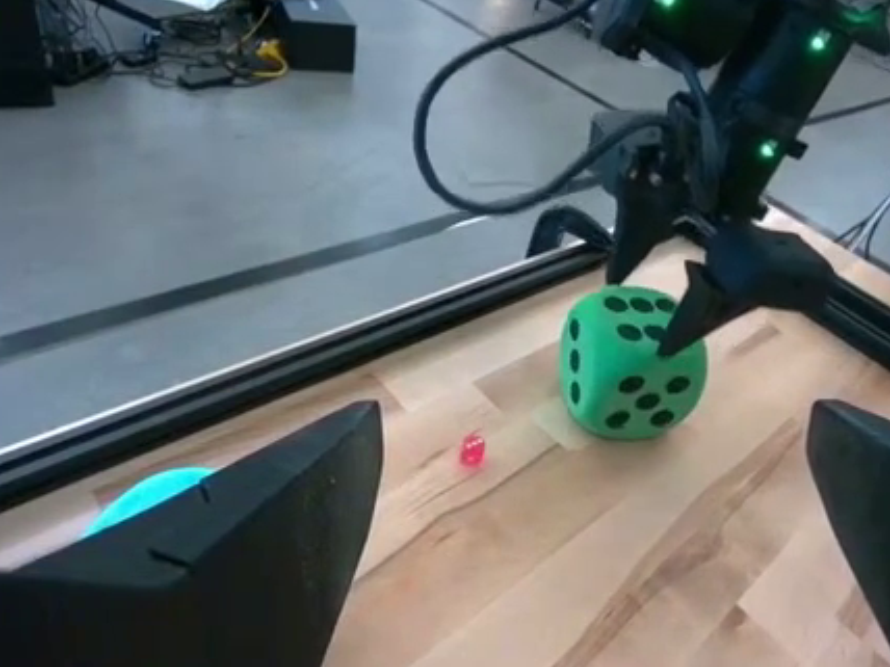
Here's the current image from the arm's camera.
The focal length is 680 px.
**Grasp planning: width of the green die at (629, 387)?
(A) 0.17 m
(B) 0.10 m**
B

**From the camera, how far is the green die at (629, 387)?
(A) 0.43 m
(B) 0.64 m**
A

